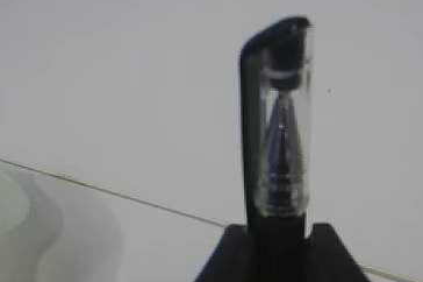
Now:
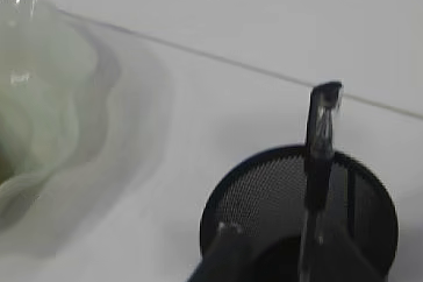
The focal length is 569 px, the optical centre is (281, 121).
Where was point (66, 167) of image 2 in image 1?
out of view
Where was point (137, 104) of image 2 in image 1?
[76, 268]
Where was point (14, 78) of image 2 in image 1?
out of view
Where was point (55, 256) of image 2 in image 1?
out of view
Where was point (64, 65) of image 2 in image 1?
out of view
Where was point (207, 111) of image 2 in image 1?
[159, 277]
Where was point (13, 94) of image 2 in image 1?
out of view
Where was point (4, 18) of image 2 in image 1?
out of view
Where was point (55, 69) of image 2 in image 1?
out of view
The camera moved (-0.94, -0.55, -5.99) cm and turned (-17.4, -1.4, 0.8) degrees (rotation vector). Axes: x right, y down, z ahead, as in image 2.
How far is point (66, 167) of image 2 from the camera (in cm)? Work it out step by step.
In image 1: out of view, so can't triangulate
Depth ≈ 40.2 cm
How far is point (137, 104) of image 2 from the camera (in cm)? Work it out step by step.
In image 1: (76, 268)
Lens distortion: small
Corrected for the turn = (76, 268) rotated by (17.4, 1.4, -0.8) degrees = (99, 94)
Disparity in x = 99 − 137 = -38 px
Pixels from centre = 99 − 281 = -182 px
Depth = (focal length × move right − pixels from centre × move ahead) / disparity = (569 × (-0.94) − (-182) × (-5.99)) / (-38) = (-534.86 − 1090.18) / (-38) = -1625.04 / (-38) = 42.8 cm
